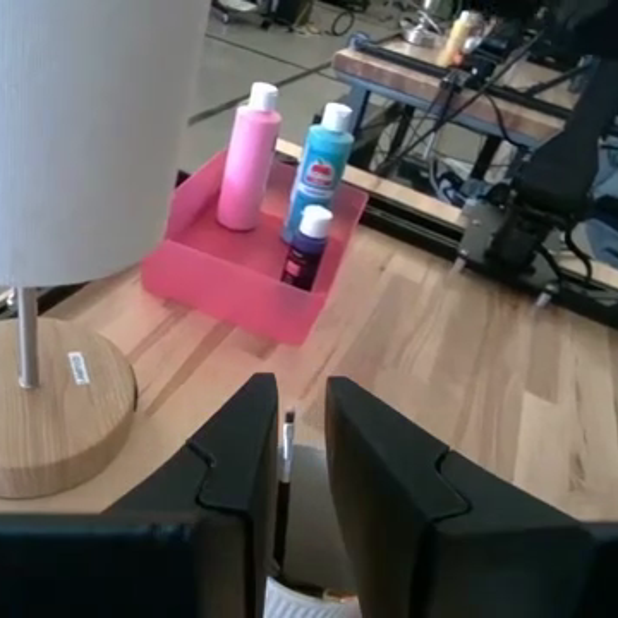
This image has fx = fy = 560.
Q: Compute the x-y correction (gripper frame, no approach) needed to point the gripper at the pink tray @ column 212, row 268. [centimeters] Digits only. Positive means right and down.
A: [-4.7, 7.6]
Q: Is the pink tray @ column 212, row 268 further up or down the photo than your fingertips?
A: Up.
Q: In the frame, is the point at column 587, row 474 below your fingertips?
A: Yes.
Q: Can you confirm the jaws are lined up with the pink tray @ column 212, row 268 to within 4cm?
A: No.
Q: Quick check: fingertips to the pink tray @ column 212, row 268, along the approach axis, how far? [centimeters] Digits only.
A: 38.3
